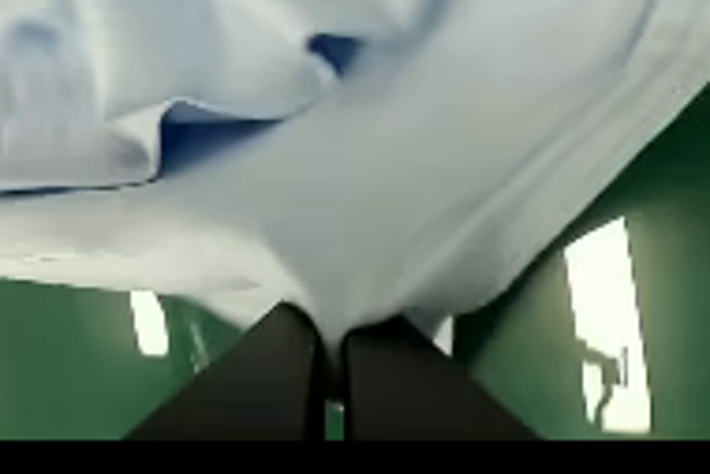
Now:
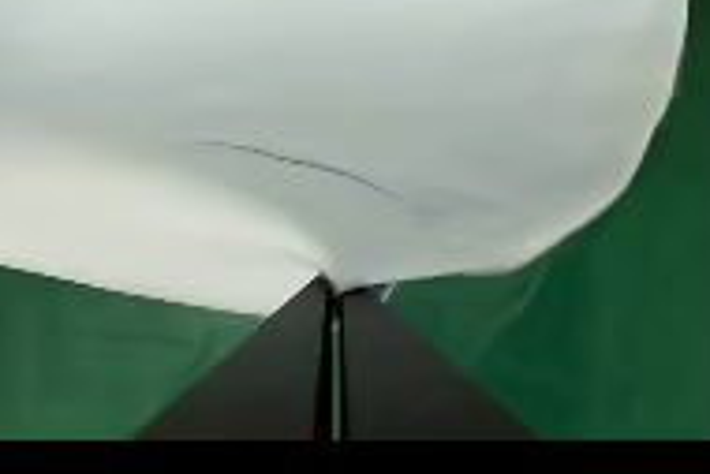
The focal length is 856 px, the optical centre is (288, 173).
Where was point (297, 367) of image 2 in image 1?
on the gripper
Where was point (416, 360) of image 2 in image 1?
on the gripper
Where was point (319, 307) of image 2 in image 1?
on the gripper
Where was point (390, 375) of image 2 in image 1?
on the gripper
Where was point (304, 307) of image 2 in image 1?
on the gripper
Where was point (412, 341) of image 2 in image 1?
on the gripper
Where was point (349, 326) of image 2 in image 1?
on the gripper
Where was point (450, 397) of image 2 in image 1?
on the gripper
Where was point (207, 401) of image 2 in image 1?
on the gripper
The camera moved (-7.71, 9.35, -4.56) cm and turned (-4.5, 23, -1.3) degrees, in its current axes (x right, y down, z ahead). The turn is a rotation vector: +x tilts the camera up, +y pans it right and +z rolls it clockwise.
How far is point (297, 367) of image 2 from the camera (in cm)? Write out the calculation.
Match in image 1: it moves with the camera, so can't triangulate
Estimated depth ≈ 12.4 cm
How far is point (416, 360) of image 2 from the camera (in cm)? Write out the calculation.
Match in image 1: it moves with the camera, so can't triangulate
Estimated depth ≈ 12.9 cm
